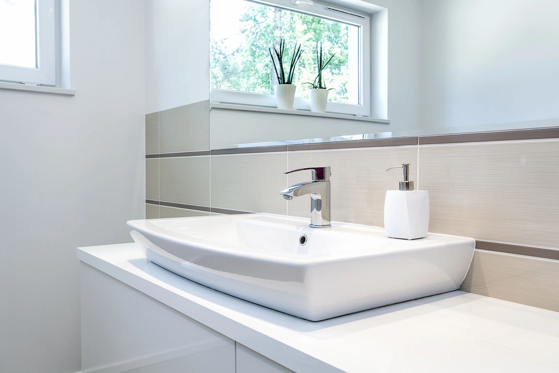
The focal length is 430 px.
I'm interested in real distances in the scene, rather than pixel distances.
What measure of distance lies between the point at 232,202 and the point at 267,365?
96 cm

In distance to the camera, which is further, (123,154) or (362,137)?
(123,154)

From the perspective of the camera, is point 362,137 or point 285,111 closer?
point 362,137

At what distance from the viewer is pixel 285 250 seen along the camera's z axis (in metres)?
1.03

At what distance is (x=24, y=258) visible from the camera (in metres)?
1.73

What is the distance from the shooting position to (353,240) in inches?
33.8

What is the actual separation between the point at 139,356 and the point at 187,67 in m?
1.17

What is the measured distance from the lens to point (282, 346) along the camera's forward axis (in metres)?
0.51

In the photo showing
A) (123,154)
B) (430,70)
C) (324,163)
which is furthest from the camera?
(123,154)

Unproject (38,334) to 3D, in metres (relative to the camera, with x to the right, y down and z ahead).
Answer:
(-0.98, 0.60, 1.76)

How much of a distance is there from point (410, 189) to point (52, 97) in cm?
158

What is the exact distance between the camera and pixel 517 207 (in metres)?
0.72

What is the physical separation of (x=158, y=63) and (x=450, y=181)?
148 centimetres

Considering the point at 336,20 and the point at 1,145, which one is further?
the point at 1,145

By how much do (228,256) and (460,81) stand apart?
1.82 ft

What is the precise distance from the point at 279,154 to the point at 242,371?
77cm

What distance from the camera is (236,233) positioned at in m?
1.19

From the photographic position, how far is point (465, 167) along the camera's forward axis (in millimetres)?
796

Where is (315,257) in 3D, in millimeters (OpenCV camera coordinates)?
(48, 95, 577)

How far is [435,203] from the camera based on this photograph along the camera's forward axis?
85cm

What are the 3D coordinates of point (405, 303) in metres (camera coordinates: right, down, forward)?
(0.20, 0.19, 0.69)

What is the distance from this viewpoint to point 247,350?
0.58 meters

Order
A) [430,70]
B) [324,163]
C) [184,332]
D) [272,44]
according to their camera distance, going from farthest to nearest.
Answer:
[272,44] > [324,163] > [430,70] > [184,332]
